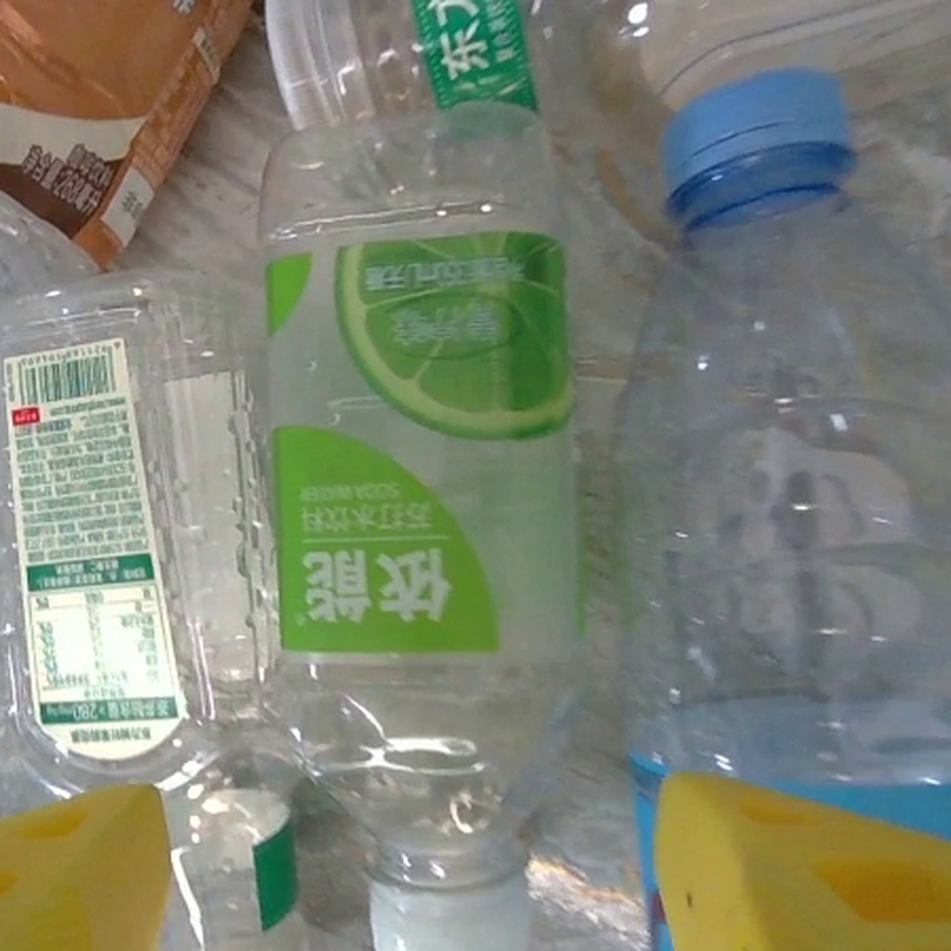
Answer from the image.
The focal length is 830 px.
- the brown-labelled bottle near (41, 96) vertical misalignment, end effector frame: 77 mm up
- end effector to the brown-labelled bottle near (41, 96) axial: 109 mm
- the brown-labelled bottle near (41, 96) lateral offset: 71 mm to the left
